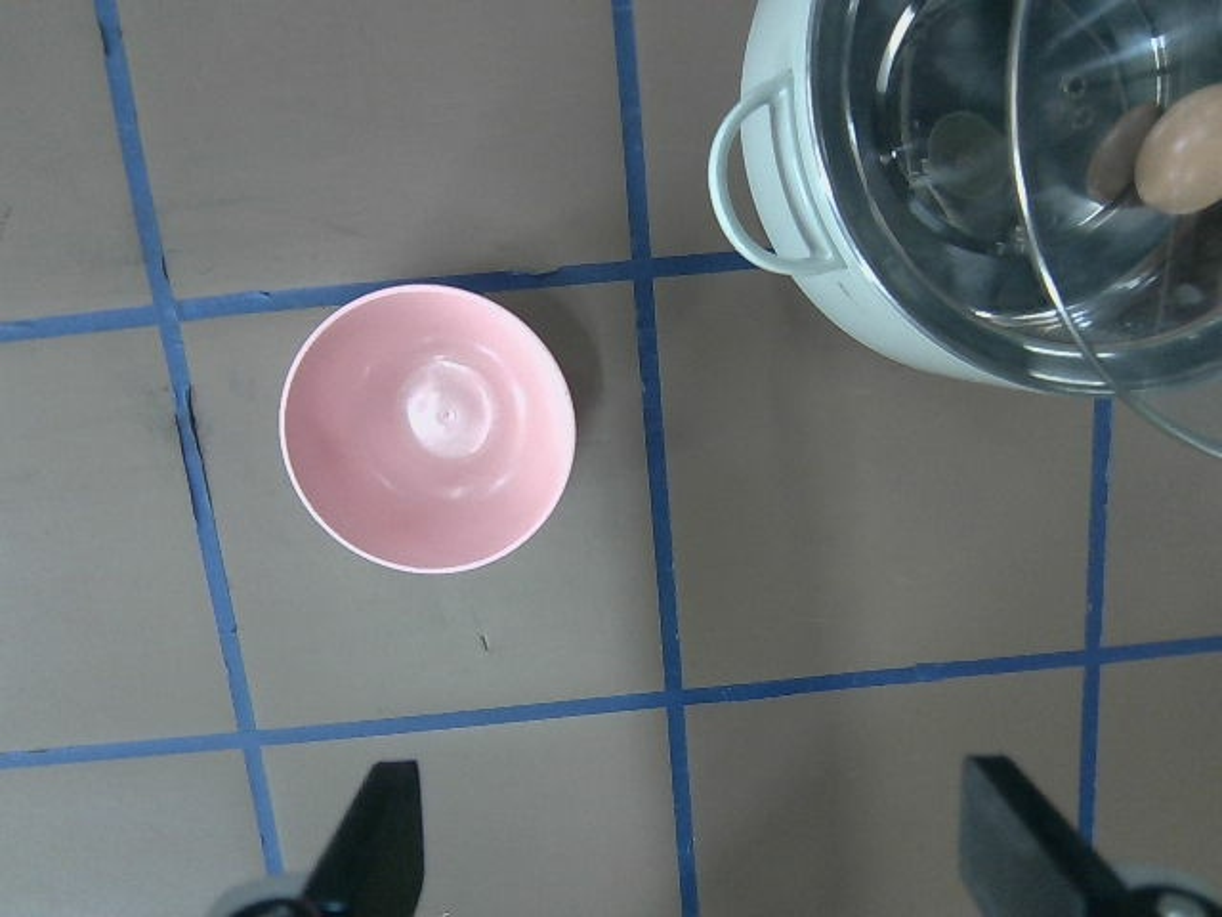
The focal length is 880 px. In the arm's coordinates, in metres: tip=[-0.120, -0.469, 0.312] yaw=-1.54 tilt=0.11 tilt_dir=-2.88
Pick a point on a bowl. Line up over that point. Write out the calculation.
Bowl: pixel (430, 428)
Going straight down, the gripper lands at: (624, 445)
Error right in the image ≈ -0.100 m
Error up in the image ≈ 0.012 m
Image right, in the arm's axes = (cos(yaw), sin(yaw)) = (cos(-1.54), sin(-1.54)) = (0.031, -1.000)
Image up, in the arm's axes = (-sin(yaw), cos(yaw)) = (1.000, 0.031)
Move = error right × image right + error up × image up = -0.100 × (0.031, -1.000) + 0.012 × (1.000, 0.031) = (0.009, 0.100) m
Goal = tip + move = (-0.120, -0.469) + (0.009, 0.100) = (-0.111, -0.369) m
Length of the move = √(0.009² + 0.100²) = 0.100 m
Already lined up (within 0.02 m)? 0.100 ≥ 0.02, so no
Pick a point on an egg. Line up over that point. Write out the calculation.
Egg: pixel (1180, 151)
Going straight down, the gripper lands at: (624, 445)
Error right in the image ≈ 0.235 m
Error up in the image ≈ 0.139 m
Image right, in the arm's axes = (cos(yaw), sin(yaw)) = (cos(-1.54), sin(-1.54)) = (0.031, -1.000)
Image up, in the arm's axes = (-sin(yaw), cos(yaw)) = (1.000, 0.031)
Move = error right × image right + error up × image up = 0.235 × (0.031, -1.000) + 0.139 × (1.000, 0.031) = (0.146, -0.231) m
Goal = tip + move = (-0.120, -0.469) + (0.146, -0.231) = (0.026, -0.700) m
Length of the move = √(0.146² + (-0.231)²) = 0.273 m
Already lined up (within 0.02 m)? 0.273 ≥ 0.02, so no
